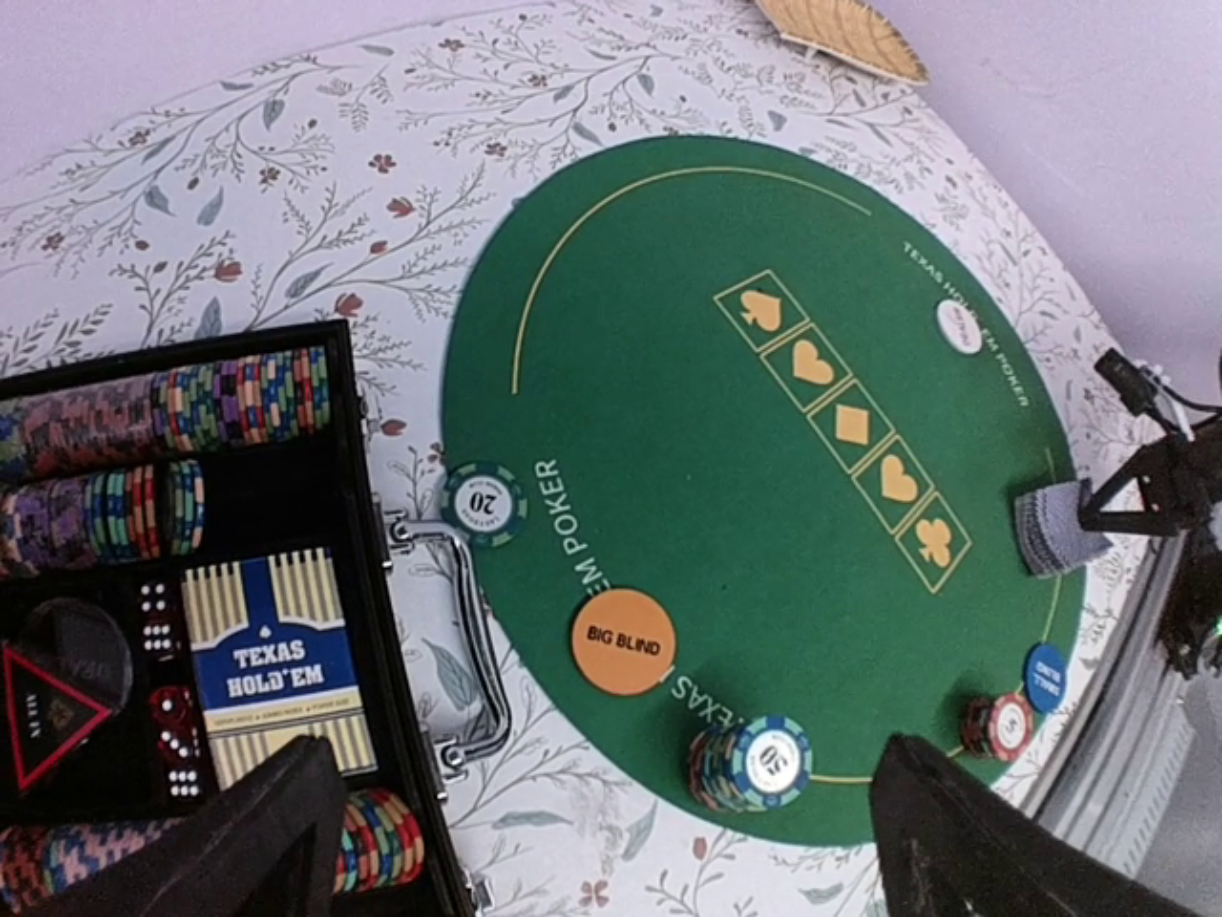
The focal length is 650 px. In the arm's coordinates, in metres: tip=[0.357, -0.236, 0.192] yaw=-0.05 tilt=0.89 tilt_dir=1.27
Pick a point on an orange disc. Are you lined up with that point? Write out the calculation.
Orange disc: at (625, 640)
Going straight down, the gripper lands at: (485, 740)
Gap right in the picture ≈ 0.064 m
Gap up in the picture ≈ 0.046 m
Picture right, in the arm's axes = (cos(yaw), sin(yaw)) = (cos(-0.05), sin(-0.05)) = (0.999, -0.050)
Picture up, in the arm's axes = (-sin(yaw), cos(yaw)) = (0.050, 0.999)
Move = gap right · picture right + gap up · picture up = 0.064 · (0.999, -0.050) + 0.046 · (0.050, 0.999) = (0.066, 0.043) m
Goal = tip + move = (0.357, -0.236) + (0.066, 0.043) = (0.423, -0.193) m
Length of the move = √(0.066² + 0.043²) = 0.079 m
Lined up (within 0.02 m)? 0.079 ≥ 0.02, so no
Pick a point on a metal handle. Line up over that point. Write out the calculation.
Metal handle: at (405, 535)
Going straight down, the gripper lands at: (485, 740)
Gap right in the picture ≈ -0.037 m
Gap up in the picture ≈ 0.082 m
Picture right, in the arm's axes = (cos(yaw), sin(yaw)) = (cos(-0.05), sin(-0.05)) = (0.999, -0.050)
Picture up, in the arm's axes = (-sin(yaw), cos(yaw)) = (0.050, 0.999)
Move = gap right · picture right + gap up · picture up = -0.037 · (0.999, -0.050) + 0.082 · (0.050, 0.999) = (-0.033, 0.084) m
Goal = tip + move = (0.357, -0.236) + (-0.033, 0.084) = (0.324, -0.152) m
Length of the move = √((-0.033)² + 0.084²) = 0.090 m
Already lined up (within 0.02 m)? 0.090 ≥ 0.02, so no
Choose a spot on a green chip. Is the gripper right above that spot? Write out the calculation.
Green chip: at (482, 495)
Going straight down, the gripper lands at: (485, 740)
Gap right in the picture ≈ -0.004 m
Gap up in the picture ≈ 0.109 m
Picture right, in the arm's axes = (cos(yaw), sin(yaw)) = (cos(-0.05), sin(-0.05)) = (0.999, -0.050)
Picture up, in the arm's axes = (-sin(yaw), cos(yaw)) = (0.050, 0.999)
Move = gap right · picture right + gap up · picture up = -0.004 · (0.999, -0.050) + 0.109 · (0.050, 0.999) = (0.001, 0.109) m
Goal = tip + move = (0.357, -0.236) + (0.001, 0.109) = (0.358, -0.127) m
Length of the move = √(0.001² + 0.109²) = 0.109 m
Lined up (within 0.02 m)? 0.109 ≥ 0.02, so no
